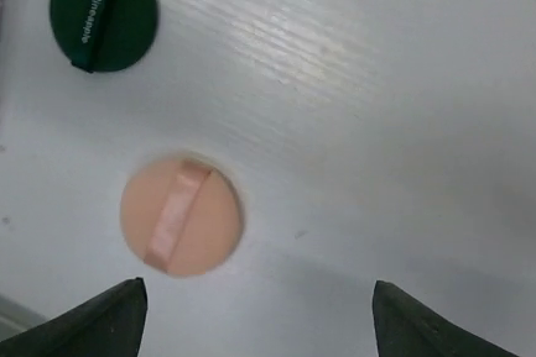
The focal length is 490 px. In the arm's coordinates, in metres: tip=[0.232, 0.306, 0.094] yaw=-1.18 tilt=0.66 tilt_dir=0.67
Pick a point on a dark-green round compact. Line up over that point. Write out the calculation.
Dark-green round compact: at (126, 26)
Going straight down, the gripper lands at: (303, 229)
Gap right in the picture ≈ -0.080 m
Gap up in the picture ≈ 0.092 m
Picture right, in the arm's axes = (cos(yaw), sin(yaw)) = (cos(-1.18), sin(-1.18)) = (0.381, -0.925)
Picture up, in the arm's axes = (-sin(yaw), cos(yaw)) = (0.925, 0.381)
Move = gap right × picture right + gap up × picture up = -0.080 × (0.381, -0.925) + 0.092 × (0.925, 0.381) = (0.055, 0.109) m
New position = tip + move = (0.232, 0.306) + (0.055, 0.109) = (0.287, 0.415) m
Distance to move = √(0.055² + 0.109²) = 0.122 m
Lined up before the move (within 0.02 m)? 0.122 ≥ 0.02, so no
